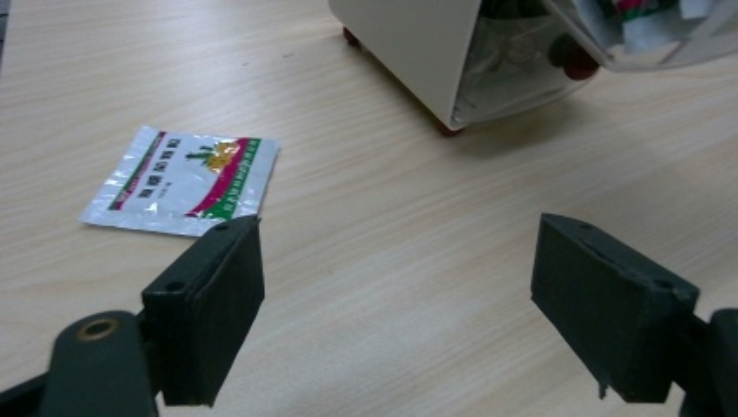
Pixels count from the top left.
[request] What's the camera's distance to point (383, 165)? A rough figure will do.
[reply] about 22 cm
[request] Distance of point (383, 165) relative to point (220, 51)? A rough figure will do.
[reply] about 17 cm
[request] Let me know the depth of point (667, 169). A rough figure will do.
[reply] about 23 cm
